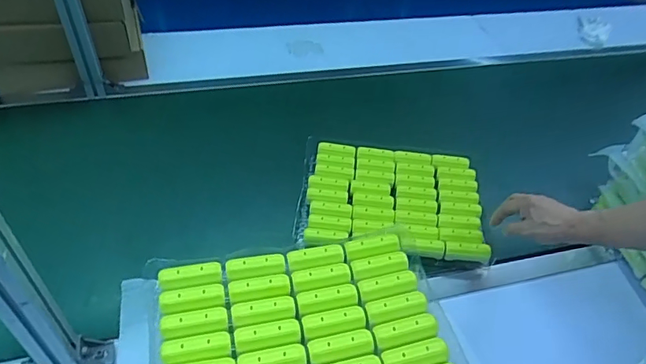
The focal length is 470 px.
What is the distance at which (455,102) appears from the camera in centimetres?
139.3

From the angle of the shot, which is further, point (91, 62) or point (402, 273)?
point (91, 62)

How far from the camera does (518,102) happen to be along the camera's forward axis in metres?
1.452

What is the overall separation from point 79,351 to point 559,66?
145.2 centimetres

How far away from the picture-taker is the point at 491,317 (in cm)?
76.9

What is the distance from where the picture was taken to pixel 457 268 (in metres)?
0.817

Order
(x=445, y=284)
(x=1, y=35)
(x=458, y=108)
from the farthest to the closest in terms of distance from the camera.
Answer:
(x=458, y=108)
(x=1, y=35)
(x=445, y=284)

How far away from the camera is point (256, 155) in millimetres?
1472

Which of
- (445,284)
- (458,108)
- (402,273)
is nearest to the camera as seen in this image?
(402,273)

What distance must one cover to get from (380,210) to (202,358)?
0.438 m

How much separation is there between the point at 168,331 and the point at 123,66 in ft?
2.818

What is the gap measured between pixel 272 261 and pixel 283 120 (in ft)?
2.554

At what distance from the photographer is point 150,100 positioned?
1164 mm

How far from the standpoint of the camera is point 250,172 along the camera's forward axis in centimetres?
152.1

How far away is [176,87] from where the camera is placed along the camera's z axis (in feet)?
3.778

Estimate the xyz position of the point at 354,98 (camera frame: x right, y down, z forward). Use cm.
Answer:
(8.9, -23.2, 131.7)

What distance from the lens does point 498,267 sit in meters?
0.825

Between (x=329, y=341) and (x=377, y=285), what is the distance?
3.79 inches

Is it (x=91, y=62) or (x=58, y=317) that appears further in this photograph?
(x=91, y=62)

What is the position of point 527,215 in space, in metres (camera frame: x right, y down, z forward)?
(0.301, 0.049, 0.693)

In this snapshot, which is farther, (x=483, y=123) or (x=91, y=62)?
(x=483, y=123)

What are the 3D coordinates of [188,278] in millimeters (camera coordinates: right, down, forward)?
(-166, 119, 586)

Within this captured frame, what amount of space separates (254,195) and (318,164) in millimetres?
720
